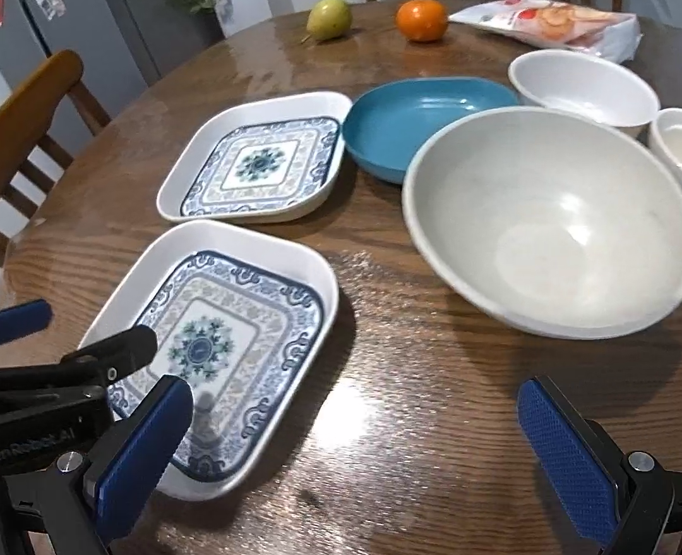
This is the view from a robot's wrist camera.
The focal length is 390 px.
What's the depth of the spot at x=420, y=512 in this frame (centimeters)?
Maybe 13.7 centimeters.
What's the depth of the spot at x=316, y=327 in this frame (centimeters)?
Maybe 19.7 centimeters.
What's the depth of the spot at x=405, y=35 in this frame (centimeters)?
Maybe 38.0 centimeters.
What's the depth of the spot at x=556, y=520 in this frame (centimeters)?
Maybe 11.9 centimeters.
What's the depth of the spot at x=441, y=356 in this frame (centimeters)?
Maybe 17.6 centimeters.
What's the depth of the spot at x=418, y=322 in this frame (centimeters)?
Maybe 18.9 centimeters.
